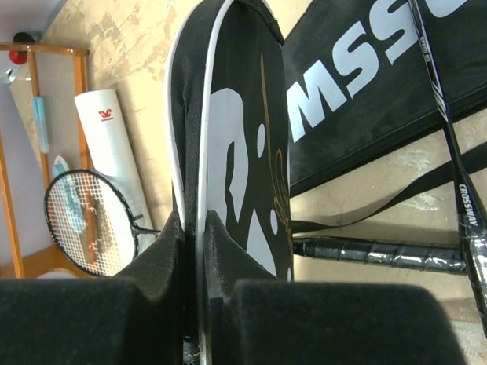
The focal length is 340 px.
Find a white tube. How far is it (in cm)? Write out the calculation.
Location: (98, 109)
Opposite edges: (94, 167), (133, 156)
Size in pixels = √((133 - 94)² + (167 - 156)²) = 41 px
Actual size ≈ 6.2 cm
Distance = focal length · actual size / size in pixels = 340 · 6.2 / 41 = 51.4 cm
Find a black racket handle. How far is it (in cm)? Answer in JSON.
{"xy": [413, 257], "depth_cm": 30.8}
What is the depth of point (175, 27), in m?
0.447
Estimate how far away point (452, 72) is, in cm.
26.6
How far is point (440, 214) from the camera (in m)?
0.308
